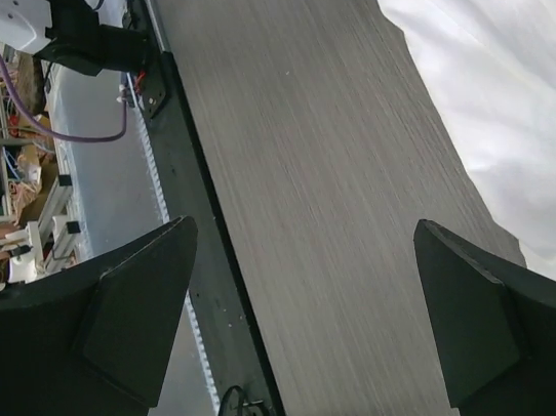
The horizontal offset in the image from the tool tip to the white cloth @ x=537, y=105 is 14 cm right.
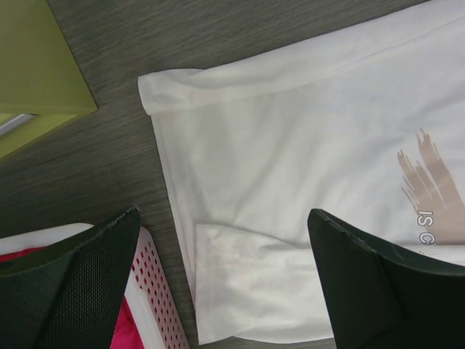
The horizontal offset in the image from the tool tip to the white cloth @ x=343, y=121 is 10 cm right.
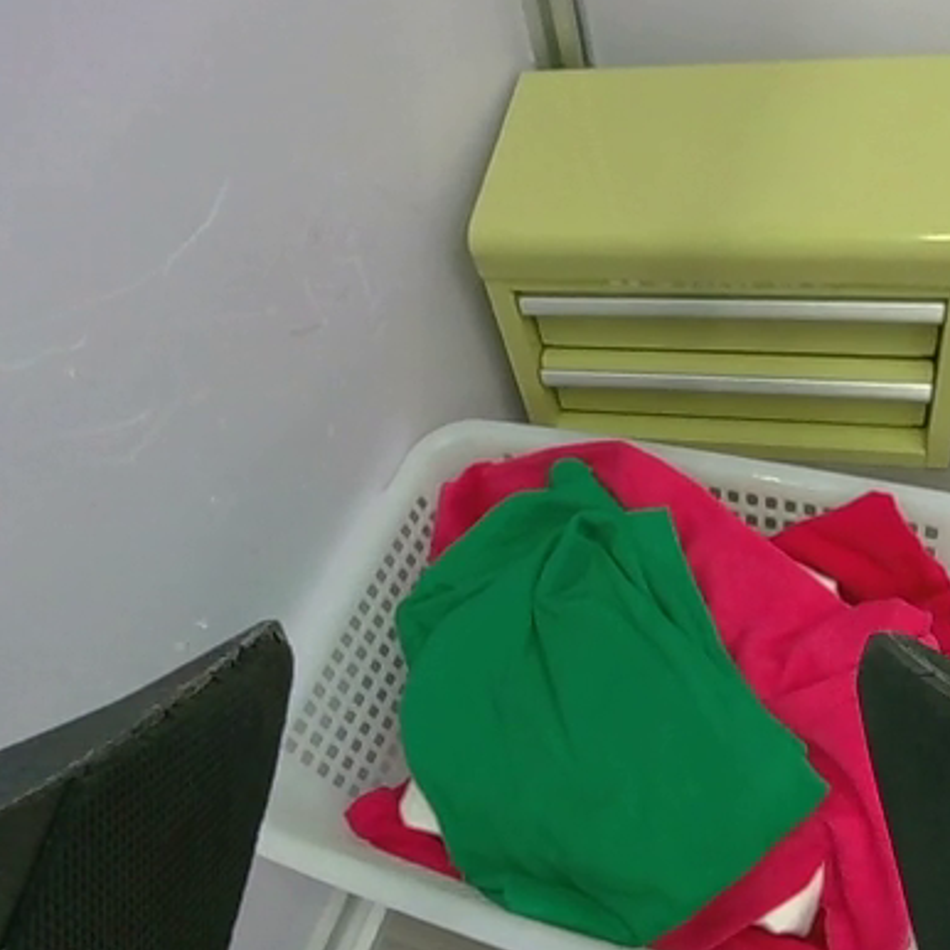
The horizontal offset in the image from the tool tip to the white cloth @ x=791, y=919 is 9 cm right.
